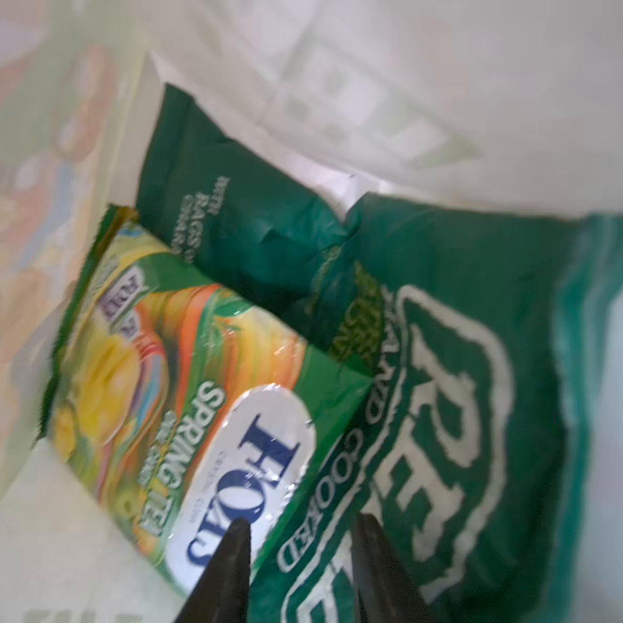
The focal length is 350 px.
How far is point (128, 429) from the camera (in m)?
0.165
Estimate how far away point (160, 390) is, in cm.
15.7
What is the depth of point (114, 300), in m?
0.173
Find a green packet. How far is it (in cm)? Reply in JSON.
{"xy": [200, 409], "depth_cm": 14.8}
